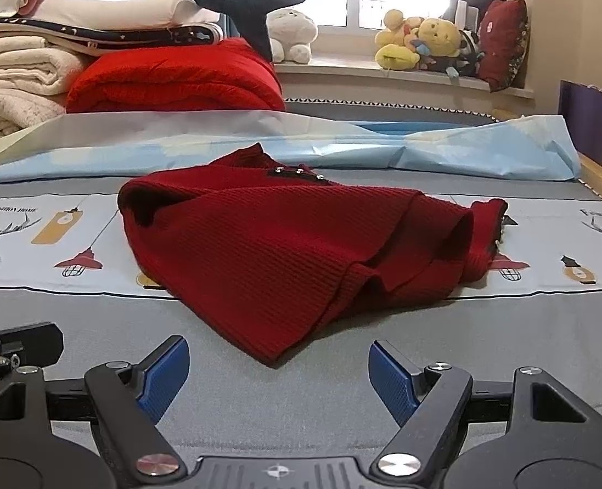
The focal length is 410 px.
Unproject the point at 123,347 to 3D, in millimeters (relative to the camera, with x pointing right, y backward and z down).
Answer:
(-184, -389, 107)

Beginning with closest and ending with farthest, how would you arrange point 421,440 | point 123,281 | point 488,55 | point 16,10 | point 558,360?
point 421,440
point 558,360
point 123,281
point 16,10
point 488,55

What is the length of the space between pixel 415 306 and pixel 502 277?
15.5 centimetres

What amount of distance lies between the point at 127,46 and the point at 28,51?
0.298 m

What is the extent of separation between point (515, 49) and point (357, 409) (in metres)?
1.486

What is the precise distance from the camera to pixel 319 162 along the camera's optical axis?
0.845 m

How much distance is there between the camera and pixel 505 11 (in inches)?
48.44

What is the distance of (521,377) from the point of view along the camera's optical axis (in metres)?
0.082

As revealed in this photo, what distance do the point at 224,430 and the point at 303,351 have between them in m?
0.118

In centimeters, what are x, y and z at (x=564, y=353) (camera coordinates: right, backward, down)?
(30.0, -38.4, 12.1)

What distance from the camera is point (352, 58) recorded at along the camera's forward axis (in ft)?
5.181

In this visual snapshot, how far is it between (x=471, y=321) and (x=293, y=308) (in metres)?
0.206

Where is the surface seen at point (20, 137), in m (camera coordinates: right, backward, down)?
(-0.700, -0.833, -0.274)

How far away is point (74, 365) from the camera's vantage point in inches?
14.11

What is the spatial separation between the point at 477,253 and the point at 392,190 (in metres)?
0.147

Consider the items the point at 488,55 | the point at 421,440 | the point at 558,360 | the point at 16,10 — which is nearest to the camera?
the point at 421,440

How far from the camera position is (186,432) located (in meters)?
0.307

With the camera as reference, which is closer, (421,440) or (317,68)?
(421,440)

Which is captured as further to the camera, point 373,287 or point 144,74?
point 144,74

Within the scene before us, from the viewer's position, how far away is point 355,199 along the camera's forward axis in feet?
1.629

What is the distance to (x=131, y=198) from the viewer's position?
586 mm

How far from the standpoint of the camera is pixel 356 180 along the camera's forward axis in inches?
31.16

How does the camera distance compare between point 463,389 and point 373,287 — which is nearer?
point 463,389
